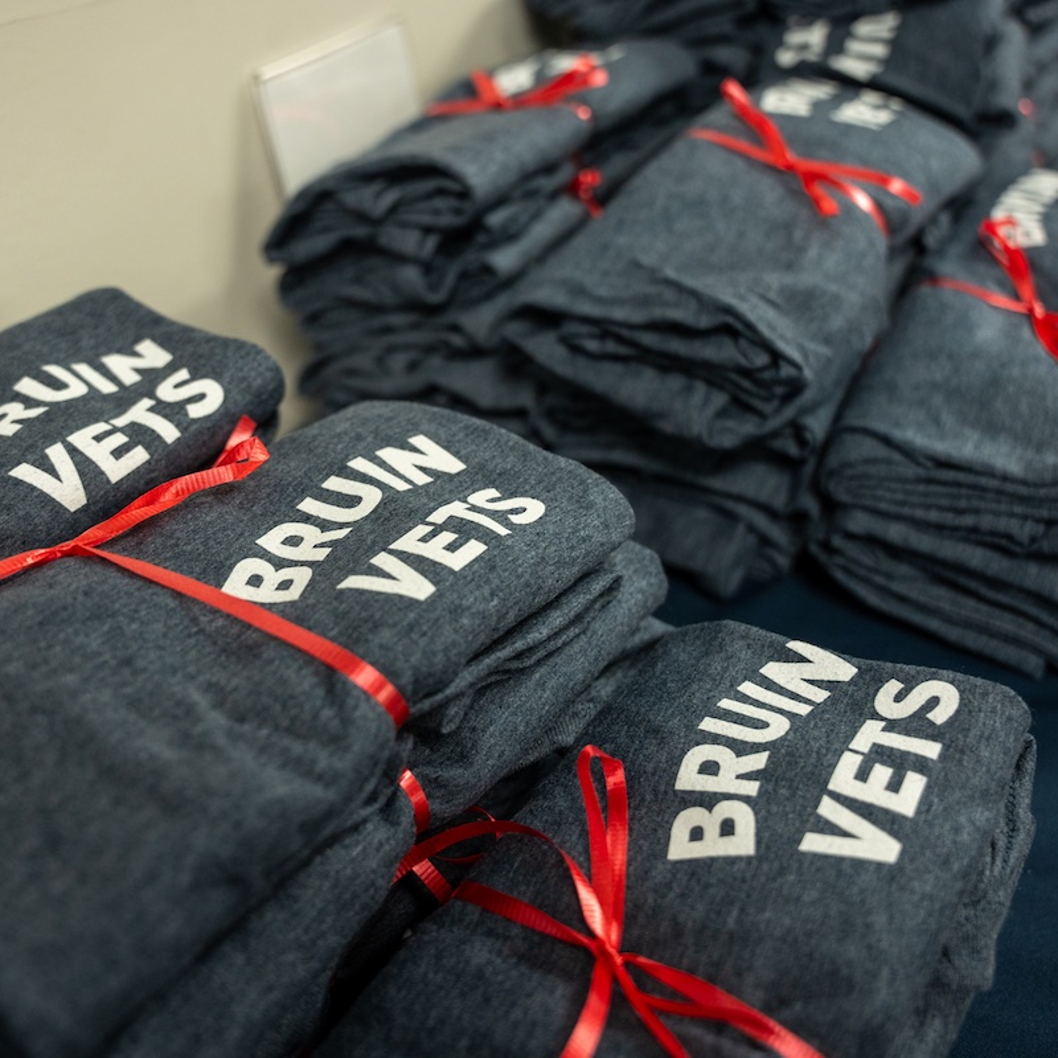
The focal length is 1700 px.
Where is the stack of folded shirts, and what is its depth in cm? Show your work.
Location: (730, 320)
Endpoints: (639, 534), (861, 94)
Size in the image = sqrt((861 - 639)^2 + (534 - 94)^2) = 493 px
Physical size ≈ 30.4 cm
Distance from the camera = focal length * physical size / size in the image = 1700 * 30.4 / 493 = 104.8 cm
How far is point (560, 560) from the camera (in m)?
0.823
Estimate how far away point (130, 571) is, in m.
0.820
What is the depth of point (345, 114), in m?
1.174
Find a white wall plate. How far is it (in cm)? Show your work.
Location: (335, 101)
Endpoints: (270, 150), (407, 48)
Size in the image = sqrt((407 - 270)^2 + (150 - 48)^2) = 171 px
Physical size ≈ 11.7 cm
Distance from the camera = focal length * physical size / size in the image = 1700 * 11.7 / 171 = 116.3 cm
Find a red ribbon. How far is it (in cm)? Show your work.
Location: (807, 167)
Endpoints: (691, 130), (918, 204)
Size in the image = sqrt((918 - 691)^2 + (204 - 130)^2) = 239 px
Physical size ≈ 15.6 cm
Distance from the camera = focal length * physical size / size in the image = 1700 * 15.6 / 239 = 111.0 cm
